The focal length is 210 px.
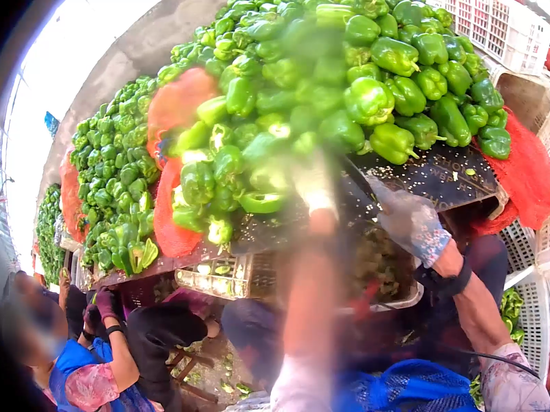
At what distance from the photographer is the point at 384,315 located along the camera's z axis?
0.534 meters

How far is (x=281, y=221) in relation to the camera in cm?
47.1

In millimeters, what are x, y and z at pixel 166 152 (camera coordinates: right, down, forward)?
(-417, -202, 706)

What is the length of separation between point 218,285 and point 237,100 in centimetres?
49.5

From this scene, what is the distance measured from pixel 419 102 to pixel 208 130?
22.35 inches

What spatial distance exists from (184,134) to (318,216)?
0.475 meters

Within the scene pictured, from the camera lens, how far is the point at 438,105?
363 mm

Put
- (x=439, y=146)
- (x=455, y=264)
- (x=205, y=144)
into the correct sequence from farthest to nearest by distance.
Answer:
(x=205, y=144), (x=439, y=146), (x=455, y=264)

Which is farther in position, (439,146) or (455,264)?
(439,146)

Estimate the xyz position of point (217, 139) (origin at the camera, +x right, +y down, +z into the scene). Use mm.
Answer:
(-161, -180, 546)

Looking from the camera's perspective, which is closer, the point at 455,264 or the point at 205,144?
the point at 455,264

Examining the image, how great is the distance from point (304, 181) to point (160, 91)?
658 millimetres

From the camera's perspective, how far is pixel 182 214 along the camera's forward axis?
530 mm

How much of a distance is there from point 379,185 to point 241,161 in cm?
30.9

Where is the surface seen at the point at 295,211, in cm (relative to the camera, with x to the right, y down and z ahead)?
(4.4, 1.2, 45.4)

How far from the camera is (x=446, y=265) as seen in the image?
20.1 centimetres

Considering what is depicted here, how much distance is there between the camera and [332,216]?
1.141 feet

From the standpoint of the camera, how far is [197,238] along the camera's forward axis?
563 millimetres

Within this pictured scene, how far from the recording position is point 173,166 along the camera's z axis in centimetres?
62.2

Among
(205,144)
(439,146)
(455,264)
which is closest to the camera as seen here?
(455,264)

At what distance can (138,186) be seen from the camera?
75.5 cm

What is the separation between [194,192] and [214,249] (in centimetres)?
16.5
